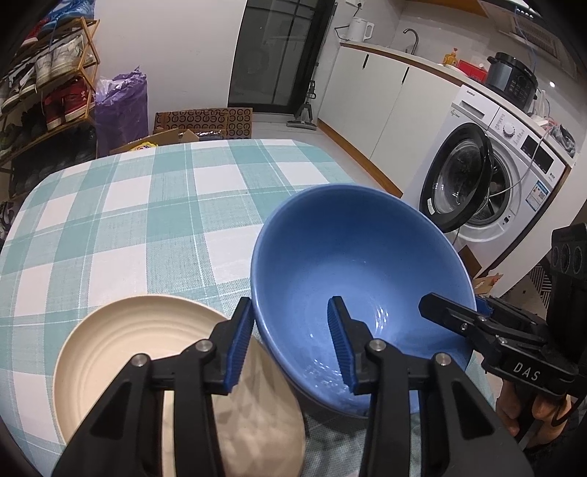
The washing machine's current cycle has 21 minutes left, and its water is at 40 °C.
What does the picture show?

A gripper and a second camera are over a checked tablecloth holding a blue bowl and a cream plate, with shoes on a rack, a purple bag, a counter and a washing machine behind.

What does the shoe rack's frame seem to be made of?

Light-coloured wood

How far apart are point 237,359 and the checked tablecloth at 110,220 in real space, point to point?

280 mm

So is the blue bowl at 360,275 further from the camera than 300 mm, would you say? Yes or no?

No

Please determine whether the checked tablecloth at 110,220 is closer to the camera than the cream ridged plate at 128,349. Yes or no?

No

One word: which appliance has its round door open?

Washer

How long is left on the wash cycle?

The wash cycle has 21 minutes left.

